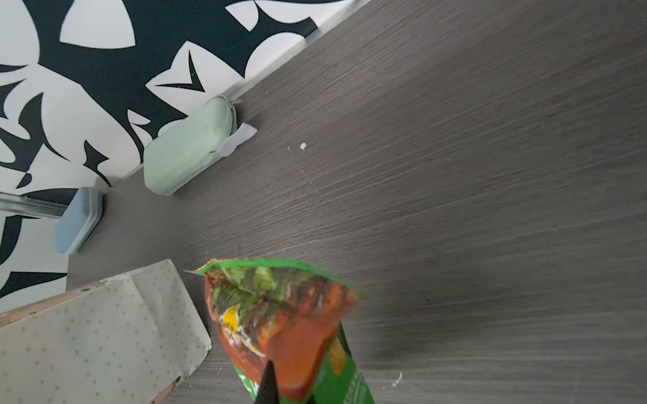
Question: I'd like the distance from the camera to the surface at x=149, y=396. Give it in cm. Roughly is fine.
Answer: Around 25 cm.

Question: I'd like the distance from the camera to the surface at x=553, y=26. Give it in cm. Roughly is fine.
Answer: Around 21 cm.

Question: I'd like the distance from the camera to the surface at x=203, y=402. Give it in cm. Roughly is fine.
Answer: Around 31 cm.

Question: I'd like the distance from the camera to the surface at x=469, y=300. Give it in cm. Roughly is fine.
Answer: Around 20 cm.

